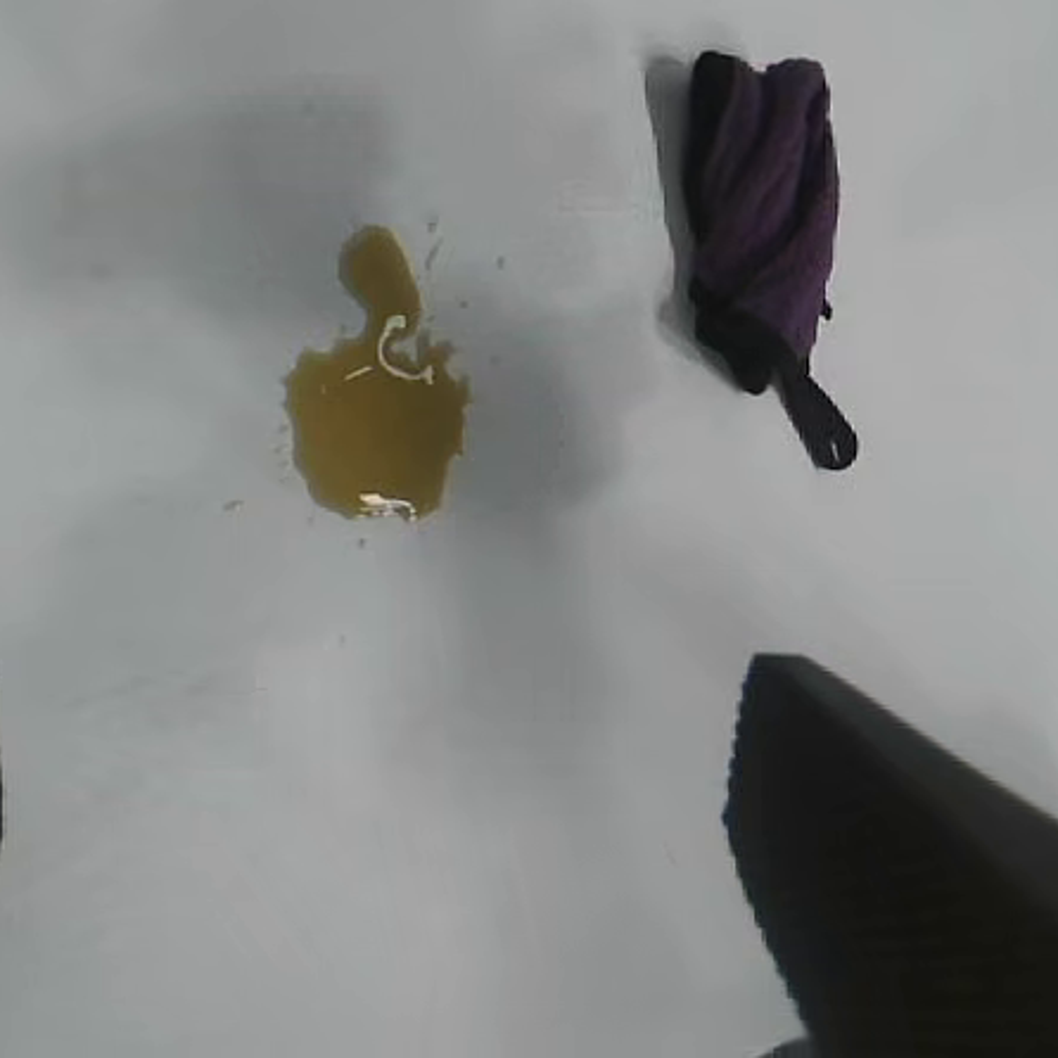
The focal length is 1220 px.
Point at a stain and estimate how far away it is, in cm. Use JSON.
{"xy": [375, 406], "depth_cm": 35.3}
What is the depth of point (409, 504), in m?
0.359
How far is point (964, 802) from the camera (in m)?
0.091
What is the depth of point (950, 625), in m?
0.486
